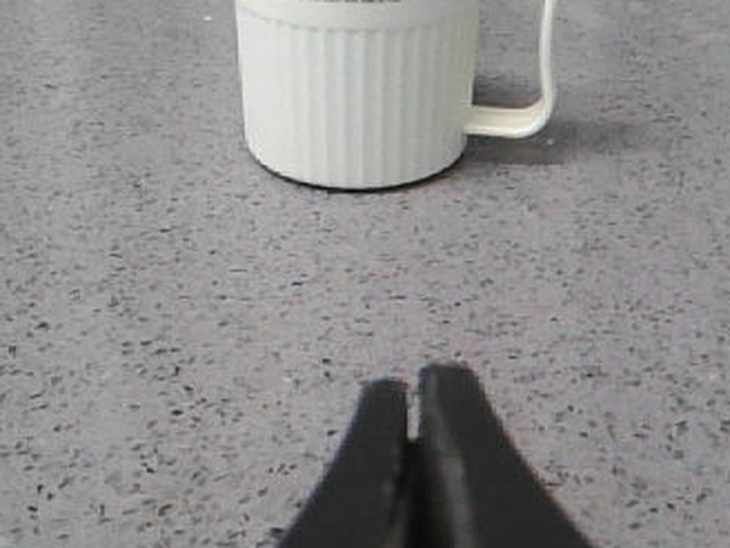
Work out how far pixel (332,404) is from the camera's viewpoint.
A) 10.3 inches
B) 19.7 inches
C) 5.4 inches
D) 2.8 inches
A
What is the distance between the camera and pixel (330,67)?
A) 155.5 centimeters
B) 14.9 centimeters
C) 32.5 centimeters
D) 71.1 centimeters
C
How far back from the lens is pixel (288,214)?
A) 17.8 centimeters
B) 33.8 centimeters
B
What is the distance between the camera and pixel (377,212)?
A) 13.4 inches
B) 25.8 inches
A
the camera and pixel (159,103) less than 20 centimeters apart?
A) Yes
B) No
B
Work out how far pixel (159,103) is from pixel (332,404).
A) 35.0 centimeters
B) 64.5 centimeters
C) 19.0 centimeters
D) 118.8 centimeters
C
